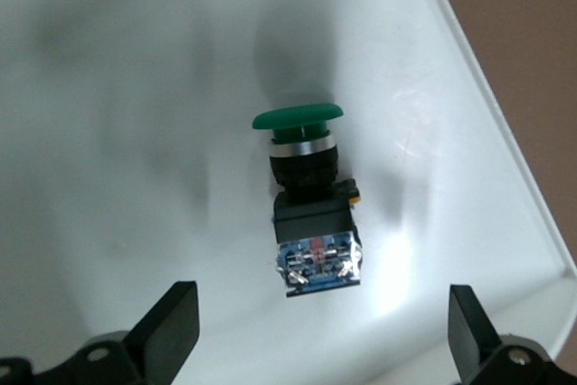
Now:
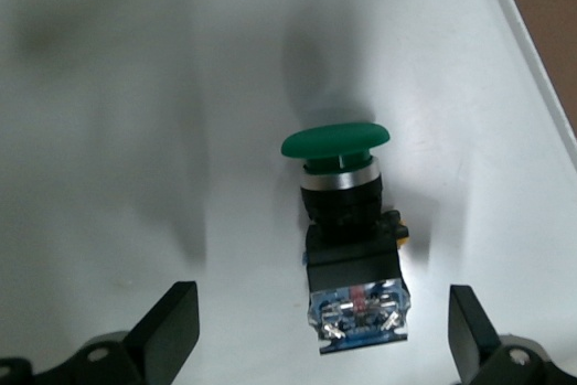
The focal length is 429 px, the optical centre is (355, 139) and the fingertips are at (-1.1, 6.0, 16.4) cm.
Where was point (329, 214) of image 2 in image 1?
[292, 177]
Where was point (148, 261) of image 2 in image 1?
[141, 228]
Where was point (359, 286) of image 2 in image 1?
[318, 238]
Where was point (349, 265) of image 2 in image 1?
[310, 220]
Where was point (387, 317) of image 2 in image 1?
[343, 265]
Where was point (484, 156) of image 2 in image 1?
[427, 132]
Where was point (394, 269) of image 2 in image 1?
[347, 224]
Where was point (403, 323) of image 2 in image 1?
[356, 271]
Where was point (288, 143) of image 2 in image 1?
[258, 119]
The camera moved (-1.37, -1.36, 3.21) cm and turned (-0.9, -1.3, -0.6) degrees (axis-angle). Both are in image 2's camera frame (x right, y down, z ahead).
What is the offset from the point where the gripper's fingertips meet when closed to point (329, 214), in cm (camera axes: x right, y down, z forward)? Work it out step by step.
Same point in image 1: (292, 177)
Lens distortion: small
Without the rotation = (292, 177) rotated by (0.9, 1.3, 0.6) degrees = (302, 170)
Disparity in y = 170 − 214 = -44 px
Pixels from centre = 170 − 139 = 31 px
Depth = (focal length × move down − pixels from centre × move ahead) ÷ disparity = (429 × (-1.36) − 31 × 3.21) ÷ (-44) = (-583.44 − 99.51) ÷ (-44) = -682.95 ÷ (-44) = 15.5 cm
Right of the camera = (x − centre x) × depth ÷ focal length = (329 − 355) × 15.5 ÷ 429 = -0.9 cm
Down from the camera = (y − centre y) × depth ÷ focal length = (214 − 139) × 15.5 ÷ 429 = 2.7 cm
From the fingertips = (right, down, depth) − fingertips = (-0.9, 2.7, 15.5) − (-1.1, 6.0, 16.4) = (0.2, -3.3, -0.9) cm
Between the fingers? no
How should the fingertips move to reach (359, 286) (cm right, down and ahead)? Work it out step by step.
Same point in image 1: (318, 238)
Lens distortion: small
Without the rotation = (318, 238) rotated by (0.9, 1.3, 0.6) degrees = (327, 230)
Disparity in y = 230 − 286 = -56 px
Pixels from centre = 230 − 139 = 91 px
Depth = (focal length × move down − pixels from centre × move ahead) ÷ disparity = (429 × (-1.36) − 91 × 3.21) ÷ (-56) = (-583.44 − 292.11) ÷ (-56) = -875.55 ÷ (-56) = 15.6 cm
Right of the camera = (x − centre x) × depth ÷ focal length = (359 − 355) × 15.6 ÷ 429 = 0.1 cm
Down from the camera = (y − centre y) × depth ÷ focal length = (286 − 139) × 15.6 ÷ 429 = 5.3 cm
From the fingertips = (right, down, depth) − fingertips = (0.1, 5.3, 15.6) − (-1.1, 6.0, 16.4) = (1.2, -0.7, -0.8) cm
Between the fingers? yes
